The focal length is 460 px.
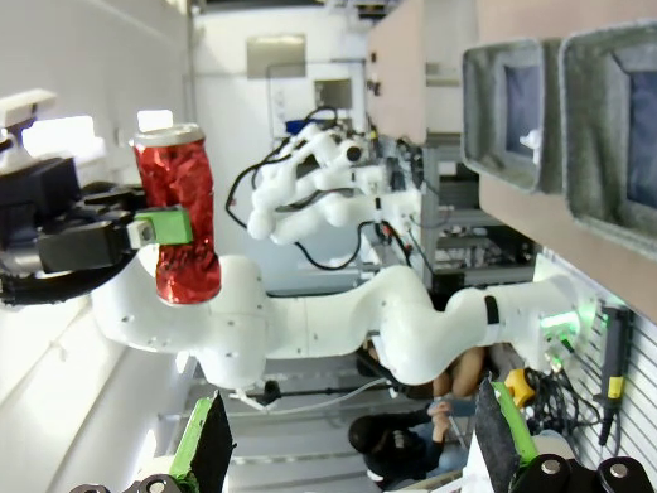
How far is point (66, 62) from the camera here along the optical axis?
241.1 centimetres

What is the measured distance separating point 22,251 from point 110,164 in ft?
10.214

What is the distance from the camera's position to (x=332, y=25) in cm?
552.4

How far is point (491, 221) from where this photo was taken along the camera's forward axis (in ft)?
6.141

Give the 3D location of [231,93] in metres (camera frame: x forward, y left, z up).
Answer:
(5.625, 1.232, 1.967)

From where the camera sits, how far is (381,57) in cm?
224.2

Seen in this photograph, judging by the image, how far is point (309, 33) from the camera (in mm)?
5541

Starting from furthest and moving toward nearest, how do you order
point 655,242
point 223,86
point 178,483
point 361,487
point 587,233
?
point 223,86 → point 361,487 → point 587,233 → point 655,242 → point 178,483

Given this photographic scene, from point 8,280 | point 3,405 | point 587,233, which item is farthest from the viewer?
point 3,405

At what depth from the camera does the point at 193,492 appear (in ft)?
0.326

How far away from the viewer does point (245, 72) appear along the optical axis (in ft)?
18.323

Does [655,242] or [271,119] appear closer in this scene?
[655,242]

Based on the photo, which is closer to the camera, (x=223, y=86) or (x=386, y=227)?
(x=386, y=227)

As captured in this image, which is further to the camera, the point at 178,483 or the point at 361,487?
the point at 361,487

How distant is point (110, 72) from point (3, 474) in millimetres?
2846

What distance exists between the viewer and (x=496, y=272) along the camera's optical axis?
2031 mm

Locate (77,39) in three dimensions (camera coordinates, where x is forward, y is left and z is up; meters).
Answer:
(2.550, 1.655, 1.411)

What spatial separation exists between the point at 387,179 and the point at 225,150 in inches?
156.80

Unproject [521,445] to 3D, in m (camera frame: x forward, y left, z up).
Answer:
(0.100, -0.048, -0.049)

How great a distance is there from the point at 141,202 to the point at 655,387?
74.7cm

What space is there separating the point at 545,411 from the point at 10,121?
41.86 inches

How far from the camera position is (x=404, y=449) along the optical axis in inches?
98.36

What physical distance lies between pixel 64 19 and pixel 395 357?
9.486 ft
